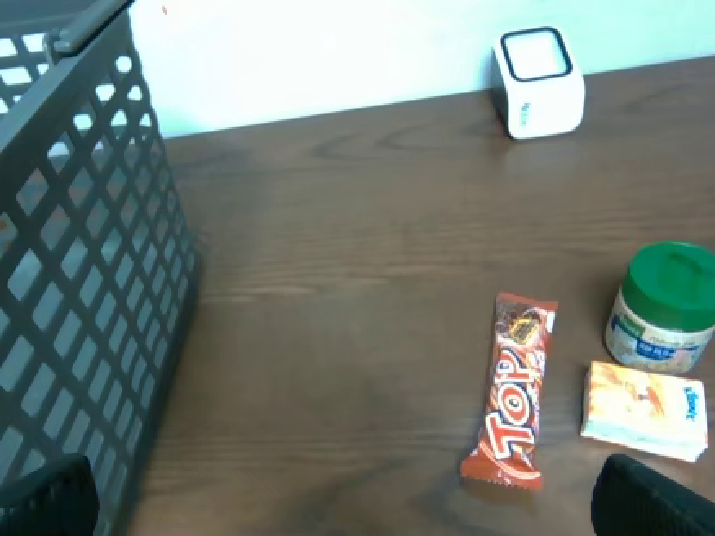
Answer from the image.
Q1. In this image, how far are the gripper's fingertips from the green lid?
Options: 35.4 cm | 65.9 cm
A1. 35.4 cm

